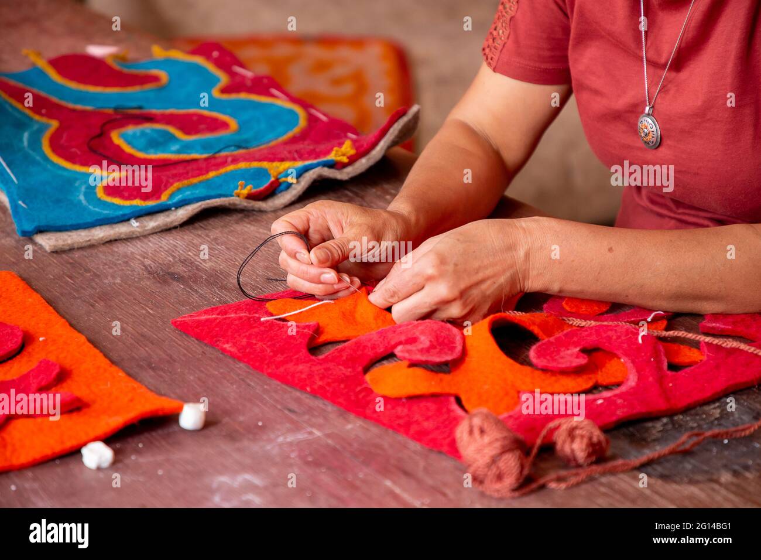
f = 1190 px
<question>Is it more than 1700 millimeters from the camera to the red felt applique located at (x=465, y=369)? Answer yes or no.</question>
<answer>No.</answer>
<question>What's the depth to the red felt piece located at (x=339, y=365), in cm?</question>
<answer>94.0</answer>
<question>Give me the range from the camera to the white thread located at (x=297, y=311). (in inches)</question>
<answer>40.2</answer>
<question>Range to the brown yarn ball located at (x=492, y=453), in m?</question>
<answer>0.813</answer>
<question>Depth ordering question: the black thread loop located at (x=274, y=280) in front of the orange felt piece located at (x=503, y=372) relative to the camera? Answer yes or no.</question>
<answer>No.</answer>
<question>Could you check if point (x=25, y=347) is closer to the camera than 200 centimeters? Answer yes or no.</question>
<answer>Yes.</answer>
